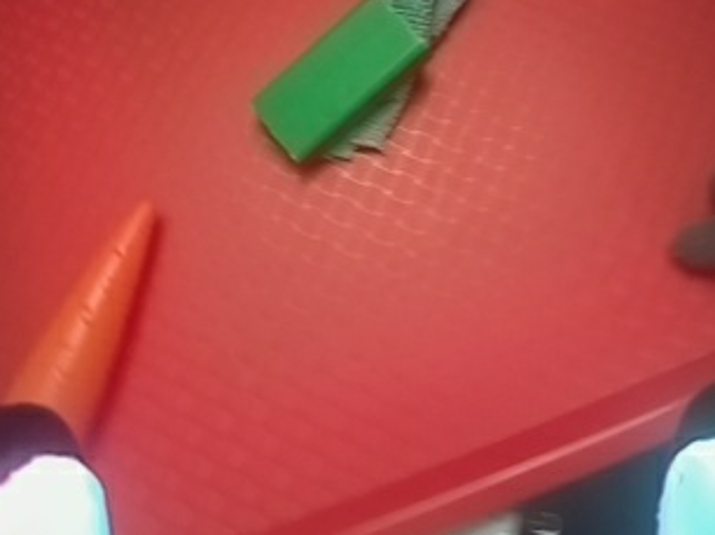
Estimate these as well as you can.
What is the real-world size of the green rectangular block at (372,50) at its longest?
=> ~63 millimeters
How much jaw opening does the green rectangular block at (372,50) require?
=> ~30 millimeters
